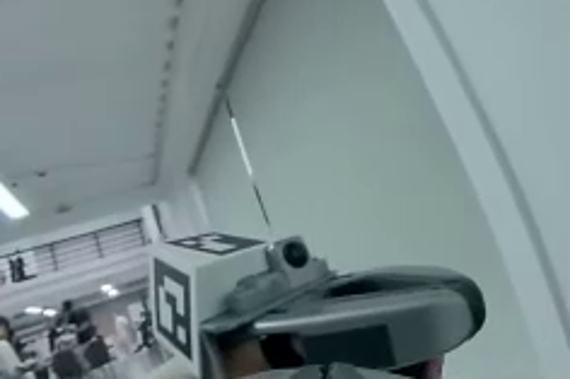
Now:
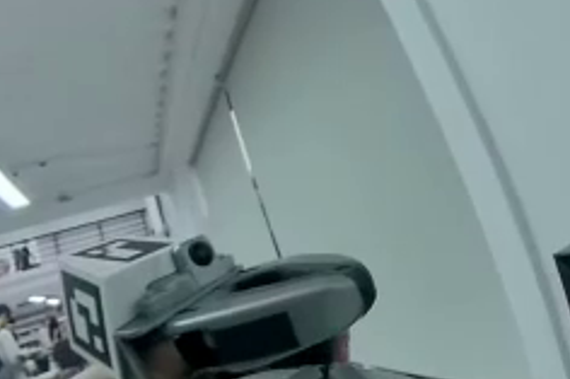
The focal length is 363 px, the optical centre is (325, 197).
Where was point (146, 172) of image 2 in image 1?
[144, 182]
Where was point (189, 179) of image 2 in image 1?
[188, 188]
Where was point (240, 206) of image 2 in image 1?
[242, 214]
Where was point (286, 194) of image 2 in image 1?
[290, 201]
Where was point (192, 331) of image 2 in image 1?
[280, 334]
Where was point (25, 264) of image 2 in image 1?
[20, 275]
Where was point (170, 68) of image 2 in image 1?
[170, 77]
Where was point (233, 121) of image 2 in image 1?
[234, 129]
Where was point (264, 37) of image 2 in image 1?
[266, 46]
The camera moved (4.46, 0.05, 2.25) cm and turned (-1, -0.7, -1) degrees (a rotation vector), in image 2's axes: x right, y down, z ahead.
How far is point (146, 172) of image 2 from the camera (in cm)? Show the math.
Same point in image 1: (144, 182)
Lens distortion: too large to triangulate
Depth ≈ 433.3 cm
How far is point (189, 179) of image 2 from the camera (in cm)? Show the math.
Same point in image 1: (188, 188)
Lens distortion: small
Corrected for the turn = (188, 188) rotated by (1, 0.7, 1) degrees = (193, 179)
Disparity in x = 193 - 189 = 4 px, too small to triangulate
Depth ≈ 398.1 cm
